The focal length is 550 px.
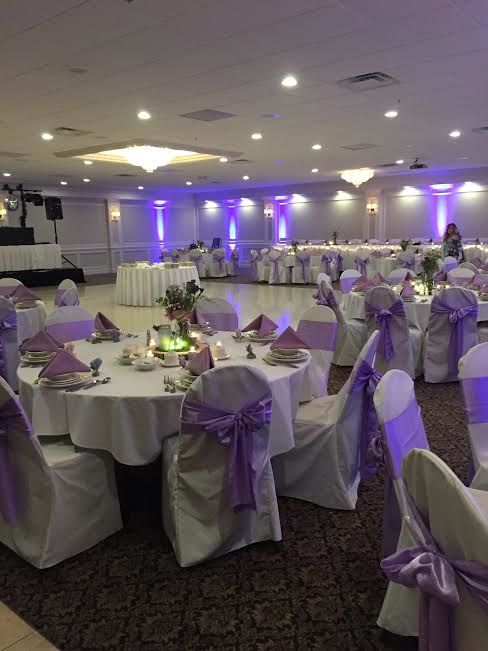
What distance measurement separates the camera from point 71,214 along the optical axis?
1891 centimetres

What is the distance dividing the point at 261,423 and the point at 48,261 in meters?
15.2

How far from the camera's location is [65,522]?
2.59m

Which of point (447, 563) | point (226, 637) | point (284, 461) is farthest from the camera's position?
point (284, 461)

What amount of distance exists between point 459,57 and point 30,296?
16.0ft

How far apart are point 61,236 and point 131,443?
687 inches

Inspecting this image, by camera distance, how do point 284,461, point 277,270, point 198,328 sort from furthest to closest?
point 277,270 → point 198,328 → point 284,461

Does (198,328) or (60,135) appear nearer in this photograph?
(198,328)

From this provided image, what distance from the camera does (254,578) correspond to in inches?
97.5

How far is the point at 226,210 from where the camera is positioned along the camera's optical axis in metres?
22.1

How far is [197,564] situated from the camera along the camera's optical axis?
2.56 metres

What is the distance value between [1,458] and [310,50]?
154 inches

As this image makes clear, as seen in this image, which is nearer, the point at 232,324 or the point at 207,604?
the point at 207,604

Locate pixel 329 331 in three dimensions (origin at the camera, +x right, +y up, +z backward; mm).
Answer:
(624, -44, -4012)

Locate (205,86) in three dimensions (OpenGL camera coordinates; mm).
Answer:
(-394, 2445, -5625)

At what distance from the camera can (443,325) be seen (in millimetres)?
5293

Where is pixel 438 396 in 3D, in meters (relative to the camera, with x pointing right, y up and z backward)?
(1.77, -0.65, -5.02)

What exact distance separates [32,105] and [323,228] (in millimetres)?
14390

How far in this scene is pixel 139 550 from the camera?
270 cm

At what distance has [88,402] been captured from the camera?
265cm

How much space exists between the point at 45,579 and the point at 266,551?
1029 mm

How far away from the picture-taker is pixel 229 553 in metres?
2.67
